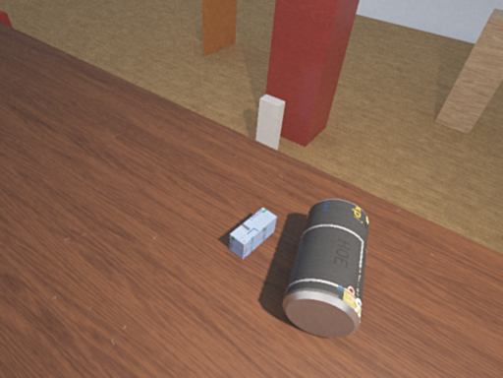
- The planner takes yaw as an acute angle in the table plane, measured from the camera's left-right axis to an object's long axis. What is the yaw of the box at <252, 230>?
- 49 deg
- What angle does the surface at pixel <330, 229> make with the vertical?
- 75 deg
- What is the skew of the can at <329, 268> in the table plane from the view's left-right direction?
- 71 deg
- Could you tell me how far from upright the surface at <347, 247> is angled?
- 74 deg
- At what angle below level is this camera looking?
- 43 deg
